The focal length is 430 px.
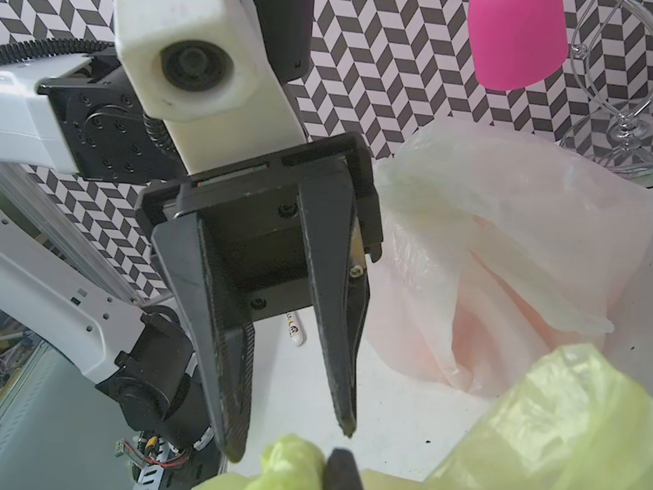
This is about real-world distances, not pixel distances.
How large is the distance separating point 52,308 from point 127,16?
34.4cm

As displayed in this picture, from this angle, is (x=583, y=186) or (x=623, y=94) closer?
(x=583, y=186)

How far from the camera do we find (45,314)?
369 millimetres

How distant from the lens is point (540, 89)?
0.575 m

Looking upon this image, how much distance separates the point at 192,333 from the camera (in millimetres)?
140

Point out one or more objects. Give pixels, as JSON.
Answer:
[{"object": "pink wine glass", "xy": [514, 24]}, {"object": "white plastic bag", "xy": [514, 255]}, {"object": "wire rack", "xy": [645, 136]}]

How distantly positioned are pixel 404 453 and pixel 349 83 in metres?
0.414

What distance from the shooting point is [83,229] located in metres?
0.686

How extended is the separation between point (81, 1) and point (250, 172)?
48.1cm

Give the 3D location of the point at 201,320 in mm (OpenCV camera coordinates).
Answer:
(-42, 24, 141)

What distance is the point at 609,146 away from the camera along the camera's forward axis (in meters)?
0.521

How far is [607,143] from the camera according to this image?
1.727ft

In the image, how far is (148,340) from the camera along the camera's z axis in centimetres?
42.4

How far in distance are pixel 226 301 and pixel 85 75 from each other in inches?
6.43

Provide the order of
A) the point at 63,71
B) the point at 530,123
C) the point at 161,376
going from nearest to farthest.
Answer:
the point at 63,71
the point at 161,376
the point at 530,123

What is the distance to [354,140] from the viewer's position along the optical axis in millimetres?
170

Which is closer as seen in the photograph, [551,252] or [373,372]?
[551,252]

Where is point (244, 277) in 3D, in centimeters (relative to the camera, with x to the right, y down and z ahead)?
(-3.6, 1.3, 18.3)
